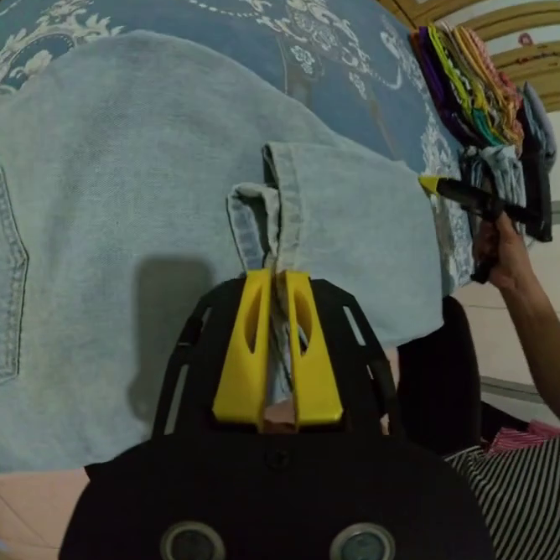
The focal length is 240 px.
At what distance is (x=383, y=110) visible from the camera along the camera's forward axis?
0.457m

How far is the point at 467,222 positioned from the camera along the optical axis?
769mm

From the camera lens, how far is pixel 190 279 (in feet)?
0.773

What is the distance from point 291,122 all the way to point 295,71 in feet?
0.542

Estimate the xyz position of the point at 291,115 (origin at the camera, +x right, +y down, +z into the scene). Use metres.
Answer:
(0.015, -0.227, 0.278)

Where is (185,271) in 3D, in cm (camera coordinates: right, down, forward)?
(-9.8, -0.9, 23.3)

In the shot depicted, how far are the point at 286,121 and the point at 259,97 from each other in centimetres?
4.9

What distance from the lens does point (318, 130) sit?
0.302 m

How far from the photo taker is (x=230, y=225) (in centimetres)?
25.6

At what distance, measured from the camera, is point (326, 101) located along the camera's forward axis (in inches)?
14.08

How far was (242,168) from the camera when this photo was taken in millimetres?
258

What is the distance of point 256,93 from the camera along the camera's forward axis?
9.78 inches

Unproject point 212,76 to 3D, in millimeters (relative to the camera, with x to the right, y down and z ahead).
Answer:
(-77, -234, 204)

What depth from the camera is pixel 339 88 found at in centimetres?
38.0
